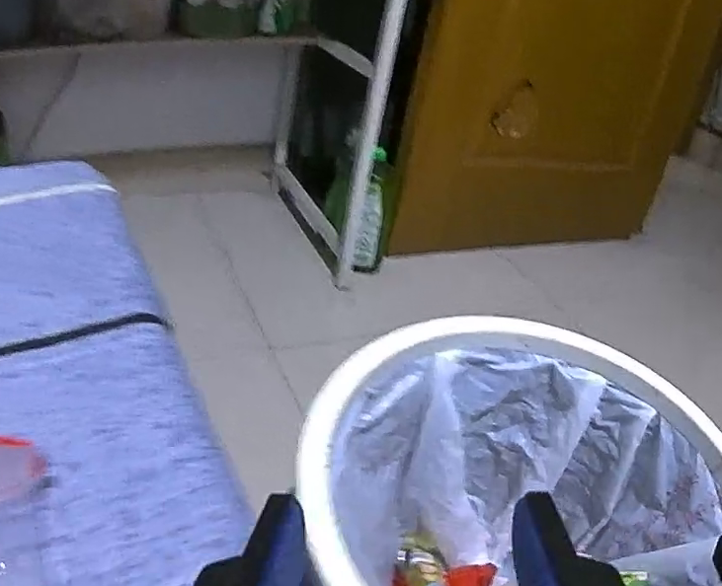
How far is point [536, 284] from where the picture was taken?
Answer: 122.7 cm
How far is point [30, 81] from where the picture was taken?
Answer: 102.5 cm
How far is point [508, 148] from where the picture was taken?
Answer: 117.3 cm
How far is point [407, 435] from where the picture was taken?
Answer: 34.6 cm
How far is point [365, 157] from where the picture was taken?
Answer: 95.1 cm
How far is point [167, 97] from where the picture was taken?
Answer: 119.9 cm
